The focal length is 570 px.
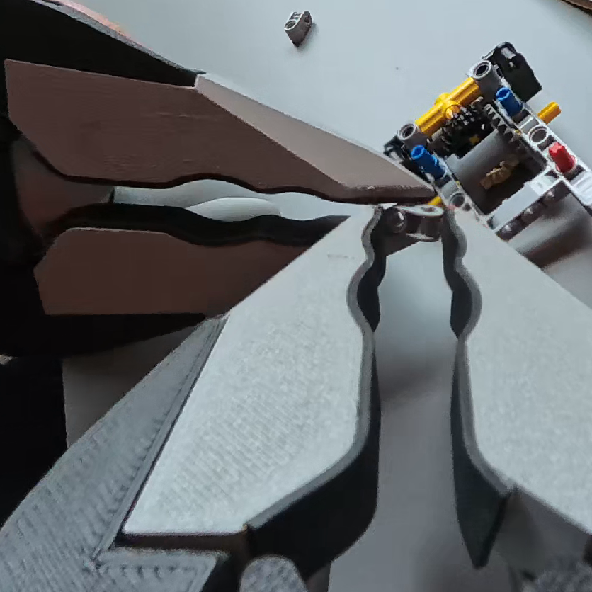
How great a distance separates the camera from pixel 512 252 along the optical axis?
10.7cm

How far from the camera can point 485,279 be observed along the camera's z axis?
10.1 cm

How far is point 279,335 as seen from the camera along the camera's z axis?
95 millimetres

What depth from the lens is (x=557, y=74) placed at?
0.619 feet

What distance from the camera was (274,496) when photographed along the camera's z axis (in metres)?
0.07

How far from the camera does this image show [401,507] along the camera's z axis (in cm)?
15.9

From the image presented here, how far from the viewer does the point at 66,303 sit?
166 mm

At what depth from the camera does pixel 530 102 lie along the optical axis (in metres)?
0.19
